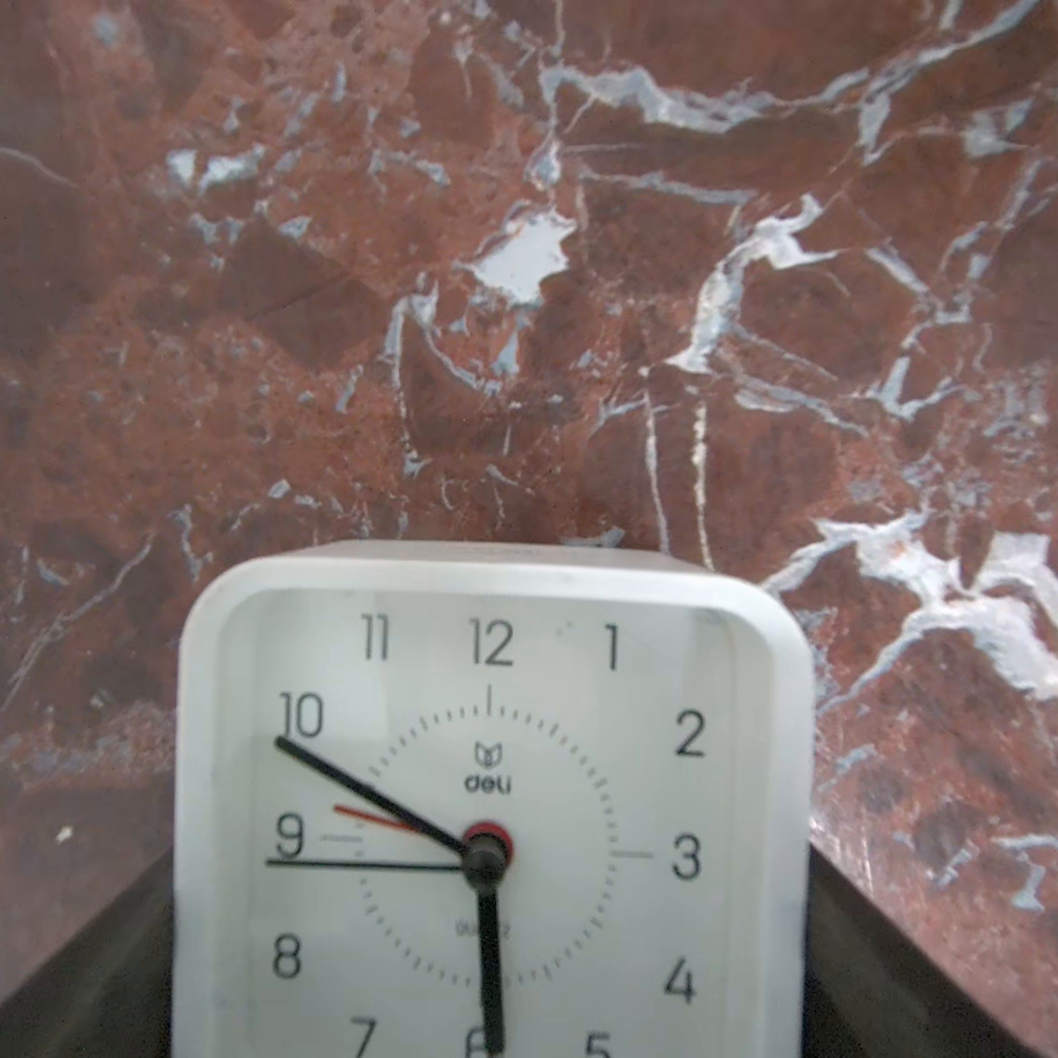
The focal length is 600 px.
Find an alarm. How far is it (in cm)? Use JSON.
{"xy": [488, 805], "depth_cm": 8.7}
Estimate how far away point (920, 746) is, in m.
0.12
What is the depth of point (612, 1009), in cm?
8.5
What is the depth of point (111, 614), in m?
0.12
